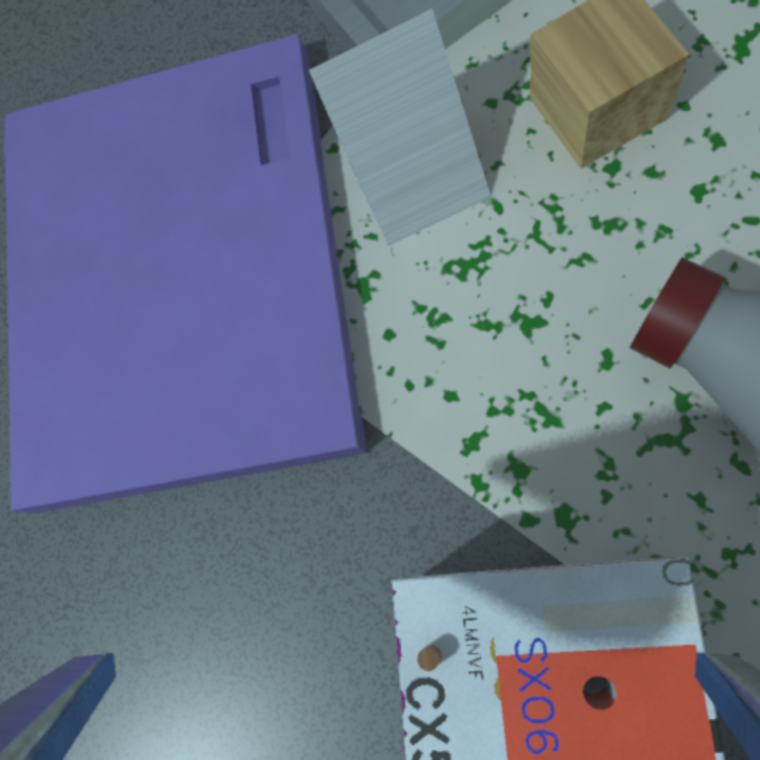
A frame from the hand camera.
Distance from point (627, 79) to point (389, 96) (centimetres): 7.3
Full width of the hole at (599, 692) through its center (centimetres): 0.7
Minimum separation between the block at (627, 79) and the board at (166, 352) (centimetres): 7.9
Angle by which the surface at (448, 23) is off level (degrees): 89
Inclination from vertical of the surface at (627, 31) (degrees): 90
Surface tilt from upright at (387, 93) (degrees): 31
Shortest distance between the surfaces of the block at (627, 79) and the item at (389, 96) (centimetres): 2.9
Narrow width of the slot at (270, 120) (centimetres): 1.1
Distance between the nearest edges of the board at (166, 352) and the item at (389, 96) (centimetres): 1.0
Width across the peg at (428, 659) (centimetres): 0.5
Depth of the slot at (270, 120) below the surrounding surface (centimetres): 0.4
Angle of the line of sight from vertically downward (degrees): 17
